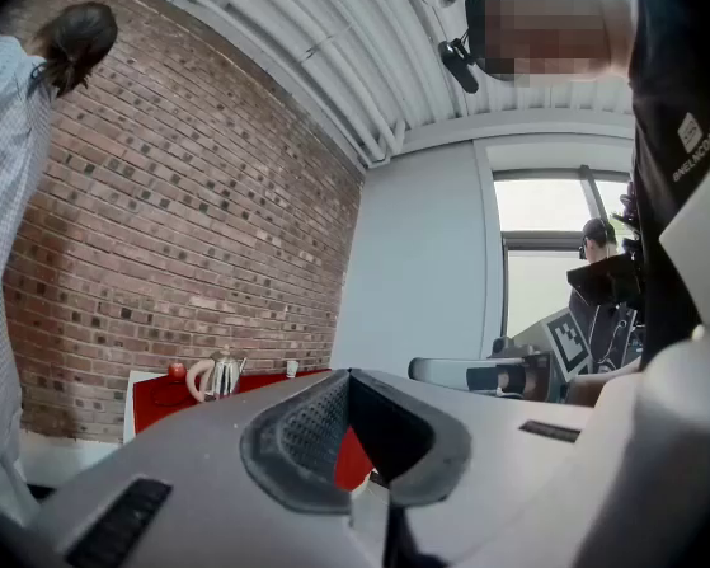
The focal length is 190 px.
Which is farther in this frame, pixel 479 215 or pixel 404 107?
pixel 404 107

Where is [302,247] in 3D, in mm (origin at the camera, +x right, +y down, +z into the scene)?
(-340, -242, 1208)

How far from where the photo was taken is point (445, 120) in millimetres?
1306

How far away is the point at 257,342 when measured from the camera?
3.167 ft

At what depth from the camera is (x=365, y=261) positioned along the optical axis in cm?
156.1

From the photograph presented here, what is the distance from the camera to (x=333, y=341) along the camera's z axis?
1.531 metres

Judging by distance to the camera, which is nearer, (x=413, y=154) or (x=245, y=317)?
(x=245, y=317)

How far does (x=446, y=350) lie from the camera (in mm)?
1088

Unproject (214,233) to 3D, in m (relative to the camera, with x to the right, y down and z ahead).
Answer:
(-0.651, -0.232, 0.738)

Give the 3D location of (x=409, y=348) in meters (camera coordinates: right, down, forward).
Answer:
(0.360, 0.427, 1.209)

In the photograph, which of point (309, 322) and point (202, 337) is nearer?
point (202, 337)

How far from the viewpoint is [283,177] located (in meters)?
1.026

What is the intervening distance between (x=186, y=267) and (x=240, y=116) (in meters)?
0.858

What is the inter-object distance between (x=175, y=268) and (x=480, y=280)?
62.67 inches

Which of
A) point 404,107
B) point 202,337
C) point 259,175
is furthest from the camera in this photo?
point 404,107

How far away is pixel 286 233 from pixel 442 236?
1051 millimetres

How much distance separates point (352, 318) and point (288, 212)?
2.970ft

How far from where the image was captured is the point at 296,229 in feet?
3.774

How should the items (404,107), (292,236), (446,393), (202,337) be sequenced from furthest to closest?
(404,107), (292,236), (202,337), (446,393)

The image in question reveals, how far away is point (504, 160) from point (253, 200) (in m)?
1.951

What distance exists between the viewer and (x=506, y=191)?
51.04 inches

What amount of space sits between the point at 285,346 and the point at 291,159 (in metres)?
1.202

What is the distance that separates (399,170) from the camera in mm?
1600
